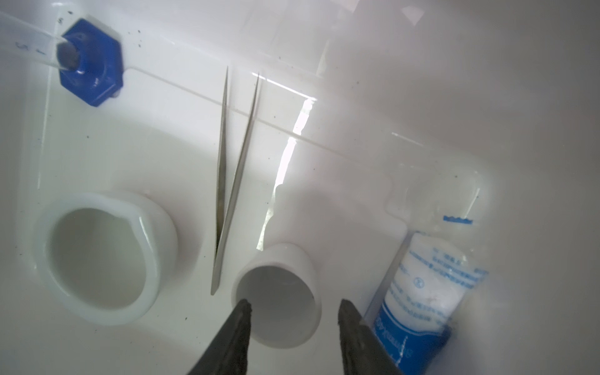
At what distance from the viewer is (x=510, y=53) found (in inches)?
3.96

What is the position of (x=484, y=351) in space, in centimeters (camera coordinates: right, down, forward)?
(9.0, 7.1, 9.8)

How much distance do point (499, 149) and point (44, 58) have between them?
0.263 metres

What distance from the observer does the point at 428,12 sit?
0.333 feet

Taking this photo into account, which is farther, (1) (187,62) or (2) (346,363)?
(1) (187,62)

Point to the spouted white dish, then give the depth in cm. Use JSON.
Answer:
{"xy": [162, 240], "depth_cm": 11.4}

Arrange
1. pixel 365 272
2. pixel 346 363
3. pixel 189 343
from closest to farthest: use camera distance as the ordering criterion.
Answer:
pixel 346 363 → pixel 365 272 → pixel 189 343

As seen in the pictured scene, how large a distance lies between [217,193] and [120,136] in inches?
2.74

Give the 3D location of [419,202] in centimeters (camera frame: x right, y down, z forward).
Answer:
(7.4, 0.7, 12.2)

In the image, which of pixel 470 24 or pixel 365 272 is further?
pixel 365 272

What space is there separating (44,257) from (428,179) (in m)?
0.210

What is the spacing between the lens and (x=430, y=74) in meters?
0.107

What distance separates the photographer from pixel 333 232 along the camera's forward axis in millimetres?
132

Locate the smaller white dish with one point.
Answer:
[285,269]

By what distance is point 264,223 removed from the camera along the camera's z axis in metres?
0.135

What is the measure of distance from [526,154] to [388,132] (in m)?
0.072

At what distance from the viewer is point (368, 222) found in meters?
0.128

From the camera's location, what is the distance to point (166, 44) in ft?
0.385

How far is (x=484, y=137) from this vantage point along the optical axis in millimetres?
110
